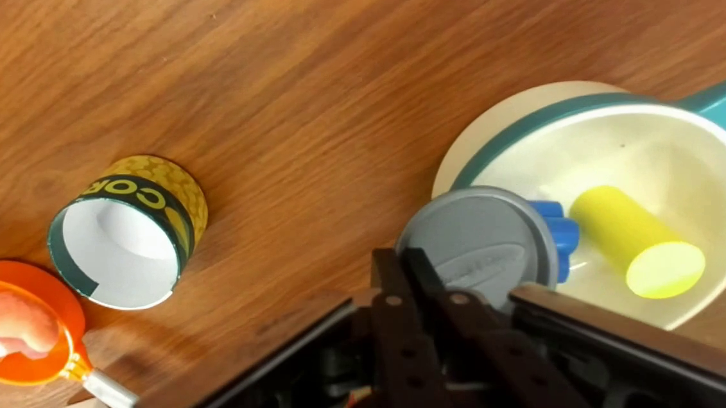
<question>How far are the yellow cylinder at pixel (629, 237) and the can at pixel (164, 188) from each other in cm? Leave out the unit.</question>
<answer>22.2</answer>
<question>Could you tell me whether the yellow cylinder would fit into a gap 2 cm wide? Answer yes or no.</question>
<answer>no</answer>
<question>For the grey round lid and the yellow cylinder, whose distance to the camera is larger?</question>
<answer>yellow cylinder</answer>
